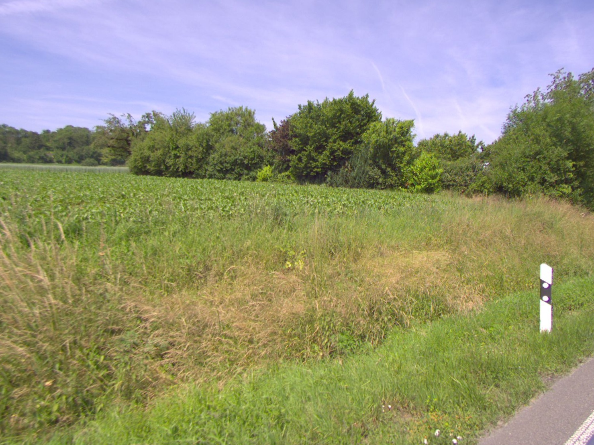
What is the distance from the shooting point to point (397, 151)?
2621 centimetres

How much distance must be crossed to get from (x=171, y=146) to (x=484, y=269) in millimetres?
35298

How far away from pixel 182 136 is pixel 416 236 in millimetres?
32030

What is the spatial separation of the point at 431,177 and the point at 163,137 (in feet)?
83.3

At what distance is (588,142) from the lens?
22.8m

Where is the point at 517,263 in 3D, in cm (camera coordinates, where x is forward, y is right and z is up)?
(994, 552, -98)

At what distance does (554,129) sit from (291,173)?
18320 mm

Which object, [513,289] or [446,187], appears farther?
[446,187]

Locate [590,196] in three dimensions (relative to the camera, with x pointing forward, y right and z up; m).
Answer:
(25.04, 18.52, 1.62)

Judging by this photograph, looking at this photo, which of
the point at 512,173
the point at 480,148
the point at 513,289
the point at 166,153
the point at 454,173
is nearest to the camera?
the point at 513,289

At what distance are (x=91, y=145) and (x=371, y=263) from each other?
148 feet

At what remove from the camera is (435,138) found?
1583 inches

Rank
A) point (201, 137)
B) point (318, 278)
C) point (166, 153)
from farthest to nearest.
point (166, 153)
point (201, 137)
point (318, 278)

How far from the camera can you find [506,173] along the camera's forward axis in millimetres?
23483

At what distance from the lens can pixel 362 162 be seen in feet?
94.0

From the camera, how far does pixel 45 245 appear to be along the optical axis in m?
5.20

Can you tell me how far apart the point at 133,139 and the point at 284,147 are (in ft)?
71.8

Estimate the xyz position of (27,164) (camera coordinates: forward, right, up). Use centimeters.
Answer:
(5621, -3779, 785)

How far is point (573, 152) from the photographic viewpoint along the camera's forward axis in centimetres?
2343

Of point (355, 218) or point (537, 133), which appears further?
point (537, 133)

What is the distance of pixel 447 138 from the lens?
152 feet

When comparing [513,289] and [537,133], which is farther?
[537,133]

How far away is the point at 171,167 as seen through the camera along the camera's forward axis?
38630 millimetres
